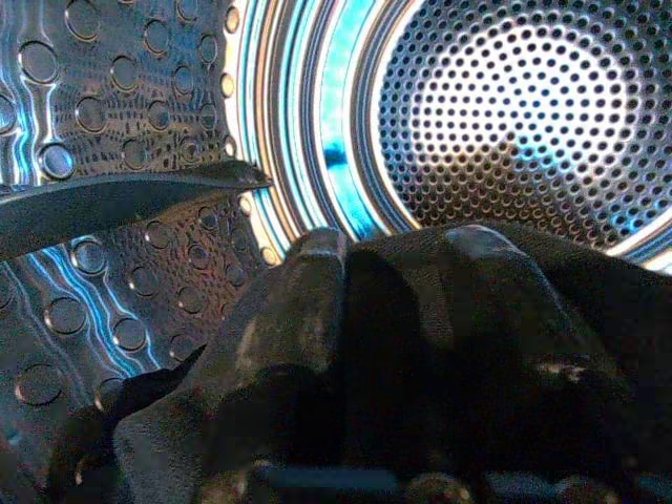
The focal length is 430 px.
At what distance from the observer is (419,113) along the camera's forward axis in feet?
1.594

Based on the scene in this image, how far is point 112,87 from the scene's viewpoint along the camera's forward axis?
329 mm

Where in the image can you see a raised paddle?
[126, 206]

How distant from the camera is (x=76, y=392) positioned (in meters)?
0.246

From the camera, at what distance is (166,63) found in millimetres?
385

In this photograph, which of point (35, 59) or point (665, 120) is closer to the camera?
point (35, 59)

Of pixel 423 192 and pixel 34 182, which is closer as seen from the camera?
pixel 34 182

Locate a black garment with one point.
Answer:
(494, 347)

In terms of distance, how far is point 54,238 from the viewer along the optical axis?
0.833 ft

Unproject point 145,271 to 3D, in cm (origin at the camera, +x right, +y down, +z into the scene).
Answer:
(-15.6, 2.0, 34.3)

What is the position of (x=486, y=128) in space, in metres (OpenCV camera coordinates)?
(0.167, -0.132, 0.463)

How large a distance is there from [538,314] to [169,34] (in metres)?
0.413

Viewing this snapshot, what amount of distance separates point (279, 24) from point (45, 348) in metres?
0.370

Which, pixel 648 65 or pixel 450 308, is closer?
pixel 450 308

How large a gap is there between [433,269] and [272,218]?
408mm

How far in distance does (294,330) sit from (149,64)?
38.0 centimetres

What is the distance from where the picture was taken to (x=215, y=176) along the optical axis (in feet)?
1.421

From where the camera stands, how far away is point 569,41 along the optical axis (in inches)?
16.32

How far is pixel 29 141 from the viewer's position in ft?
0.867
